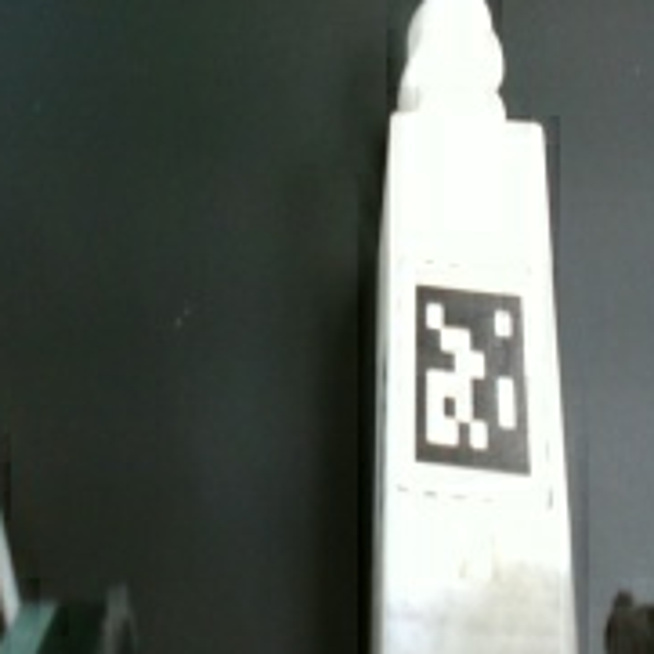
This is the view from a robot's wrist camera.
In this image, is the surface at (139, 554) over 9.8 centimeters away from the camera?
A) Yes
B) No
A
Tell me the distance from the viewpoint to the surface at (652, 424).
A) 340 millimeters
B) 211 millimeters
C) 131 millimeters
C
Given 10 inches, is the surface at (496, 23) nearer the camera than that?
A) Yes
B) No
A
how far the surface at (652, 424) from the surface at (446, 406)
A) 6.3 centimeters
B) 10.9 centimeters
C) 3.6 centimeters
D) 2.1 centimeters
A
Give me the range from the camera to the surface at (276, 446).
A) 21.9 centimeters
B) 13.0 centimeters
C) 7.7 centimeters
B
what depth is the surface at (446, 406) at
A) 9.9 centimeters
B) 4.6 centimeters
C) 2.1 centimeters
A
